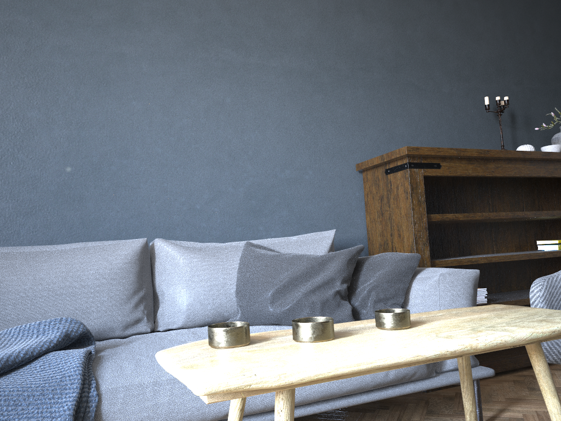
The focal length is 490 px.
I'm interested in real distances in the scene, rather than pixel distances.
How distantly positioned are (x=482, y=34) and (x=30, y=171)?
2.88 meters

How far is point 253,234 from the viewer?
2.47m

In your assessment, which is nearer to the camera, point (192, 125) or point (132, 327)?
point (132, 327)

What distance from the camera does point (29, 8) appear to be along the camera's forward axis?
2.15 meters

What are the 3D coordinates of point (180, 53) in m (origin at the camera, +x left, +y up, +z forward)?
(0.50, 0.82, 2.41)

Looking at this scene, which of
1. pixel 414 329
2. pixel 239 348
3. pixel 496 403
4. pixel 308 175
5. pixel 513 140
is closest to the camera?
pixel 239 348

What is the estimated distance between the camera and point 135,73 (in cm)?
231

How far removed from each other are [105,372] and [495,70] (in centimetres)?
306

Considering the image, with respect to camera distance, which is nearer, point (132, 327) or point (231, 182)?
point (132, 327)

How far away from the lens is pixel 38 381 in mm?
1251

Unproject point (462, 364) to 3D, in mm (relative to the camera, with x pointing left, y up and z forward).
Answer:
(-389, -312, 1040)

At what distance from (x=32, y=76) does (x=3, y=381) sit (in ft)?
4.65

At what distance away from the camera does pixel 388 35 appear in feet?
9.62

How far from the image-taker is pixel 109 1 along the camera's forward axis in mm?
2296

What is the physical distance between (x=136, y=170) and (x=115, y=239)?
34 centimetres

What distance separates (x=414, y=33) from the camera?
3015 millimetres

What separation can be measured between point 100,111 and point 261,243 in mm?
955

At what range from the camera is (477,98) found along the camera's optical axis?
317 cm

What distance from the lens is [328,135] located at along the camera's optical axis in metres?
2.70

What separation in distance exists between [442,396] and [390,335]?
5.39 ft

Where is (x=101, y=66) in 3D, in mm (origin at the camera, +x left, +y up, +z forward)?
(832, 703, 2253)

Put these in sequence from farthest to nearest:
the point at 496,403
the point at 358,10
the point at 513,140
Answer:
the point at 513,140, the point at 358,10, the point at 496,403

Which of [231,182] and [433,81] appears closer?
[231,182]
